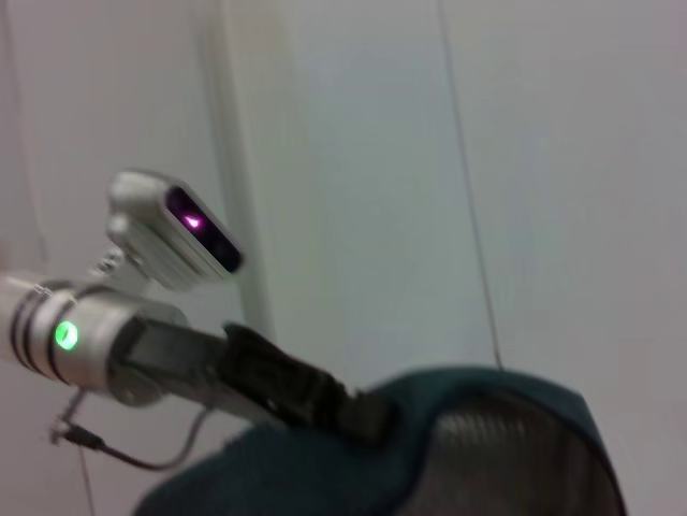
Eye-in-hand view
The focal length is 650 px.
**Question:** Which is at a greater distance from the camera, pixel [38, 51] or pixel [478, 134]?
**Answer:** Pixel [38, 51]

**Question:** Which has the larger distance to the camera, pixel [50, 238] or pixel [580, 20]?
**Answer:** Pixel [50, 238]

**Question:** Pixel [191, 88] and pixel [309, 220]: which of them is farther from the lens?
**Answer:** Pixel [191, 88]

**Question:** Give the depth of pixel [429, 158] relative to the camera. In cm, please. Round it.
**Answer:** 64 centimeters

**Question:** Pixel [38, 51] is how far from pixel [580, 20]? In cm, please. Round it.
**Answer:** 101 centimeters

